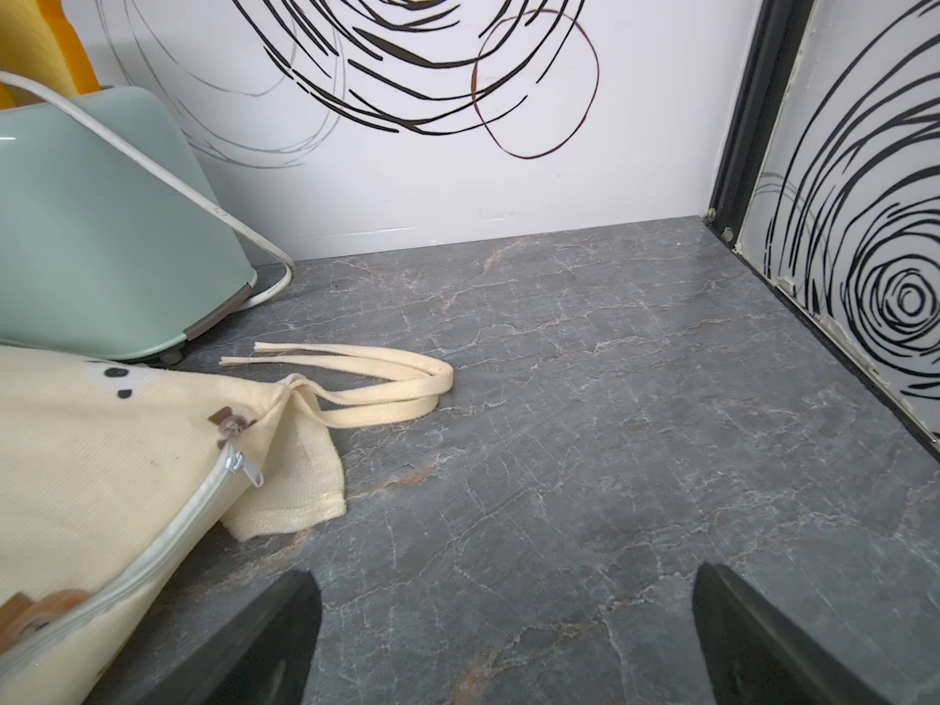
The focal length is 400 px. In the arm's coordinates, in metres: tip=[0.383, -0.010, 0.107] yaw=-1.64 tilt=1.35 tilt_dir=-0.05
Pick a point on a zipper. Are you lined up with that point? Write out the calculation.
Zipper: at (147, 558)
Where the gripper would land if it went straight down: (528, 700)
Offset right in the picture ≈ -0.146 m
Offset up in the picture ≈ 0.033 m
Picture right, in the arm's axes = (cos(yaw), sin(yaw)) = (cos(-1.64), sin(-1.64)) = (-0.069, -0.998)
Picture up, in the arm's axes = (-sin(yaw), cos(yaw)) = (0.998, -0.069)
Move = offset right × picture right + offset up × picture up = -0.146 × (-0.069, -0.998) + 0.033 × (0.998, -0.069) = (0.043, 0.143) m
Target = tip + move = (0.383, -0.010) + (0.043, 0.143) = (0.426, 0.133) m
Length of the move = √(0.043² + 0.143²) = 0.149 m
Lined up (within 0.02 m)? 0.149 ≥ 0.02, so no
